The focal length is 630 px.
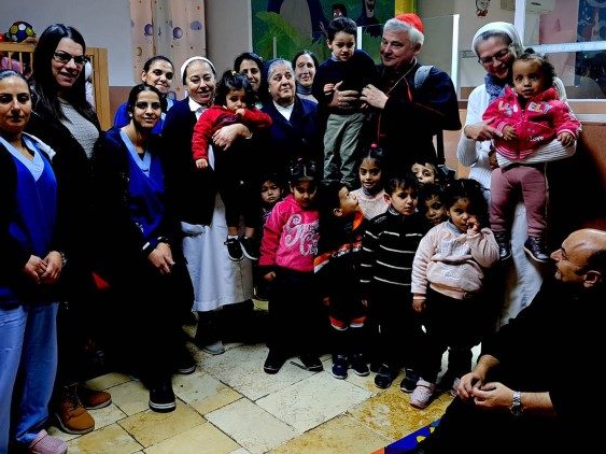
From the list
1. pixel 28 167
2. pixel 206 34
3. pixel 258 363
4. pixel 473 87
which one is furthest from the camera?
pixel 206 34

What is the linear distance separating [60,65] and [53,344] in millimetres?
1218

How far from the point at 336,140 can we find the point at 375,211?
0.48 meters

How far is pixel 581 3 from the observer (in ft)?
12.7

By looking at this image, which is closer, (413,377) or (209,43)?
(413,377)

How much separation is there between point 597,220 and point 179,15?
6.04 meters

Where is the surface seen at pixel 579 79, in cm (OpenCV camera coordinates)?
(185, -99, 435)

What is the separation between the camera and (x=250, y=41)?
26.2 ft

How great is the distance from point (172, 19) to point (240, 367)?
17.8 ft

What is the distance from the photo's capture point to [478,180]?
3144mm

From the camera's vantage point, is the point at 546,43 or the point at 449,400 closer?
the point at 449,400

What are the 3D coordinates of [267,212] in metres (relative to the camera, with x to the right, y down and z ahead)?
(-0.20, -0.08, 3.62)

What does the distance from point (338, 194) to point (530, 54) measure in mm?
1142

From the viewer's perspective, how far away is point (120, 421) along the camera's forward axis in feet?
9.58

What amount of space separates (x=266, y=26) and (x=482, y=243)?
5.96 m

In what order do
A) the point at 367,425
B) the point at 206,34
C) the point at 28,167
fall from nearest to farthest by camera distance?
the point at 28,167, the point at 367,425, the point at 206,34

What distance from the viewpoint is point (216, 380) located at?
132 inches

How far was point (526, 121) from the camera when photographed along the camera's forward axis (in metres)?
2.74

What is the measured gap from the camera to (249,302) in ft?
12.6

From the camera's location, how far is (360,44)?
253 inches

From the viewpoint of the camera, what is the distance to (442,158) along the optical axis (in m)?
3.57

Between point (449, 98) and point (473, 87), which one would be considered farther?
point (473, 87)

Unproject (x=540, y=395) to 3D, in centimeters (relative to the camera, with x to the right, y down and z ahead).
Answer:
(73, 51, 198)
